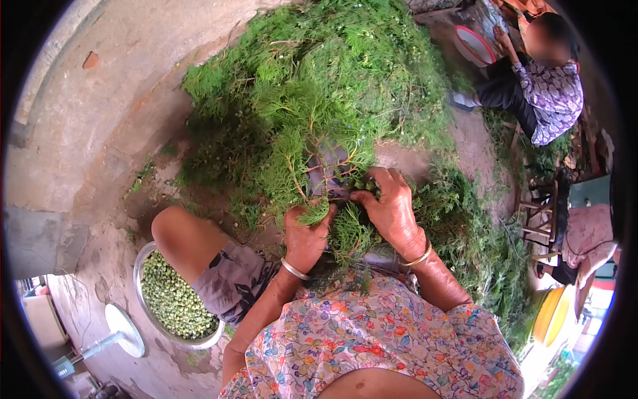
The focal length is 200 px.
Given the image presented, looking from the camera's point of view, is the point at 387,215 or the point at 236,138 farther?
the point at 236,138

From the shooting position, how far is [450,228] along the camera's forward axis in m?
0.615

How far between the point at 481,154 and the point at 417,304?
3.189ft

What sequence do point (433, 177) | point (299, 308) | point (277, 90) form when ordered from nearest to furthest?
1. point (299, 308)
2. point (277, 90)
3. point (433, 177)

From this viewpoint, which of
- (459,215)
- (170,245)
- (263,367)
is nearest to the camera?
(263,367)

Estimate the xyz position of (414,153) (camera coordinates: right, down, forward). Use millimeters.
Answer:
(420, -191, 777)

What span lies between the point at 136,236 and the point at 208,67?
2.812ft

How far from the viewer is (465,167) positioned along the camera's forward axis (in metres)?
0.764

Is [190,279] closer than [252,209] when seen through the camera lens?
Yes

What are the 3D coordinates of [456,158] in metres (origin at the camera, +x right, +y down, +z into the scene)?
(0.650, -0.184, 0.764)

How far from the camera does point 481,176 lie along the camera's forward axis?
766 mm

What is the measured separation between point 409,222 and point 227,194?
0.676 metres

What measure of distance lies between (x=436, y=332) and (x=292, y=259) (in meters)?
0.242

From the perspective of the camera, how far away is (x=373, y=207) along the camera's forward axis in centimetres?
29.4

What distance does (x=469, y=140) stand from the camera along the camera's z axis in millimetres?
781

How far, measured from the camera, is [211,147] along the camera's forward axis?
0.715 metres

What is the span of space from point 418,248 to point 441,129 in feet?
2.470

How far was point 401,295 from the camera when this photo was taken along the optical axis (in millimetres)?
244

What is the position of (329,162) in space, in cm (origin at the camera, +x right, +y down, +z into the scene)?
(2.2, -5.5, 31.0)

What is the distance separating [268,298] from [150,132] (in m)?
0.874

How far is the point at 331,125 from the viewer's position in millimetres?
301

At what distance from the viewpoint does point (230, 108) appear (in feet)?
2.269
